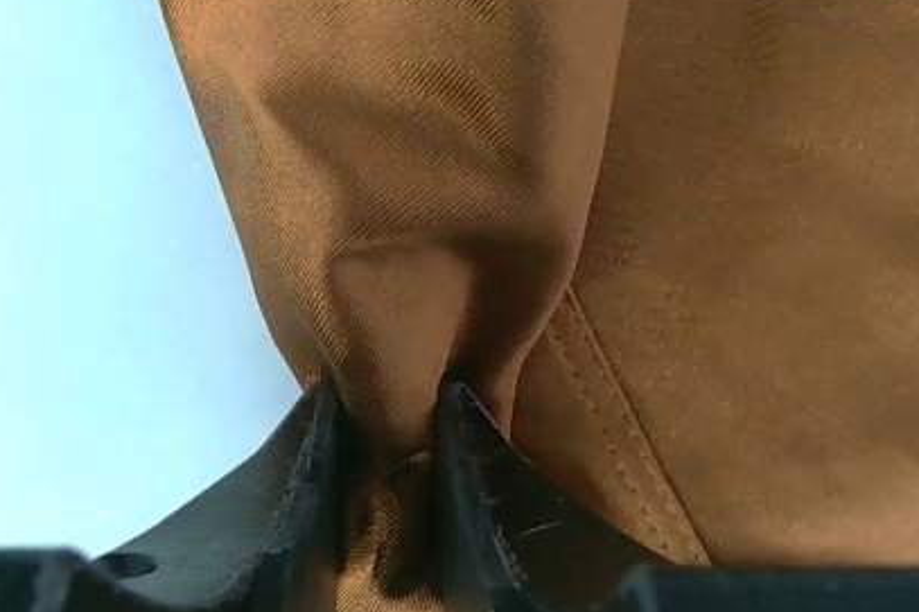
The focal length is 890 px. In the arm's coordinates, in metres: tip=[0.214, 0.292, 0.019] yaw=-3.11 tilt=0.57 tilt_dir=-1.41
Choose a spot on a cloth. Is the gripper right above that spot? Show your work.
Cloth: at (649, 95)
Where the gripper would land: (377, 390)
Offset right in the picture: about 0.044 m
Offset up in the picture: about 0.048 m
Picture right, in the arm's axes = (cos(yaw), sin(yaw)) = (cos(-3.11), sin(-3.11)) = (-1.000, -0.032)
Picture up, in the arm's axes = (-sin(yaw), cos(yaw)) = (0.032, -1.000)
Move = offset right * picture right + offset up * picture up = 0.044 * (-1.000, -0.032) + 0.048 * (0.032, -1.000) = (-0.042, -0.049) m
New position = tip + move = (0.214, 0.292) + (-0.042, -0.049) = (0.172, 0.243) m
Distance to move = sqrt((-0.042)^2 + (-0.049)^2) = 0.065 m
Lined up (within 0.02 m)? 0.065 >= 0.02, so no
